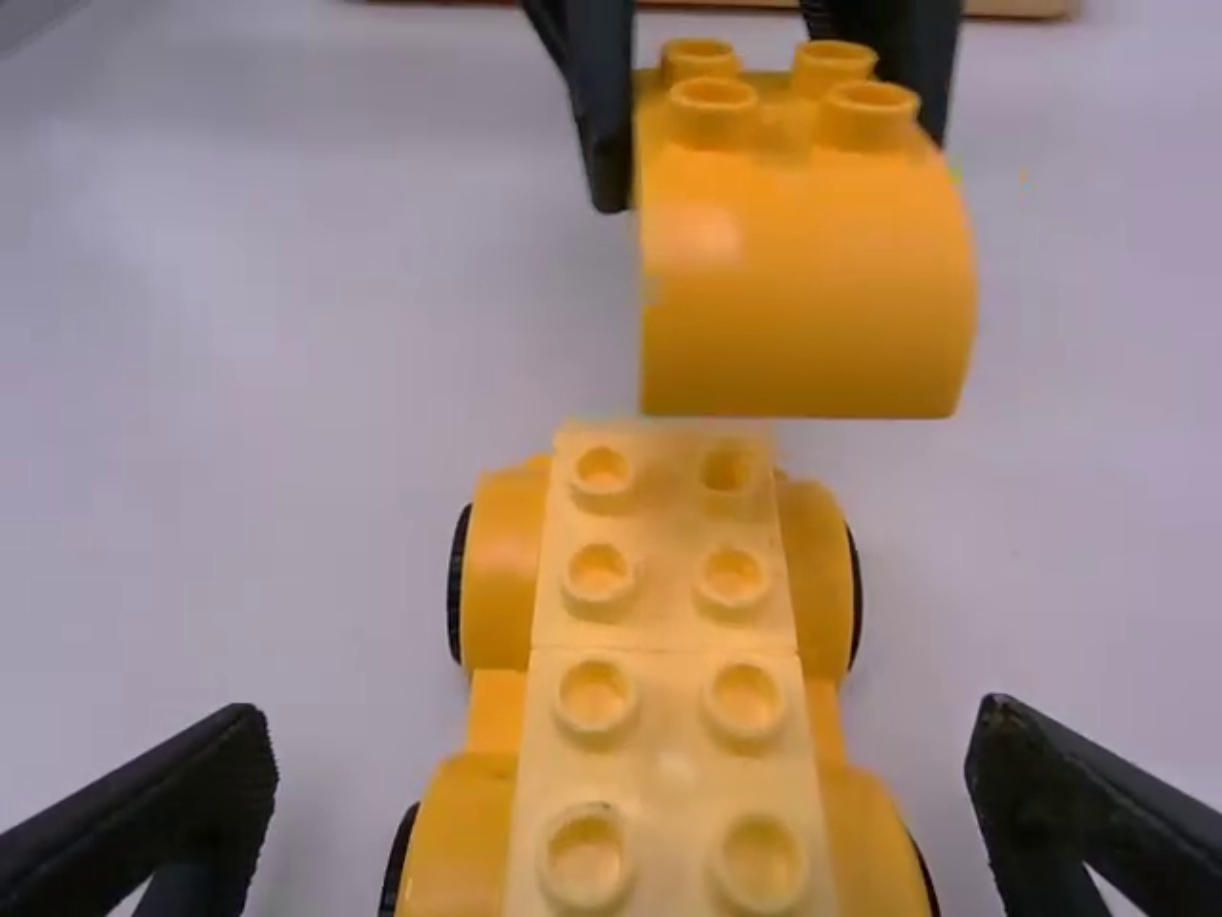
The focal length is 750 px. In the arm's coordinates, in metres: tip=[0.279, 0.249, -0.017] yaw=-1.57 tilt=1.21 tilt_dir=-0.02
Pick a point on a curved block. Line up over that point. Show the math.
Curved block: at (804, 287)
Going straight down, the gripper lands at: (618, 742)
Error right in the image ≈ 0.016 m
Error up in the image ≈ 0.019 m
Image right, in the arm's axes = (cos(yaw), sin(yaw)) = (cos(-1.57), sin(-1.57)) = (0.001, -1.000)
Image up, in the arm's axes = (-sin(yaw), cos(yaw)) = (1.000, 0.001)
Move = error right * image right + error up * image up = 0.016 * (0.001, -1.000) + 0.019 * (1.000, 0.001) = (0.019, -0.016) m
New position = tip + move = (0.279, 0.249) + (0.019, -0.016) = (0.298, 0.233) m
Length of the move = sqrt(0.019^2 + (-0.016)^2) = 0.025 m
Lined up to begin with (within 0.02 m)? 0.025 >= 0.02, so no
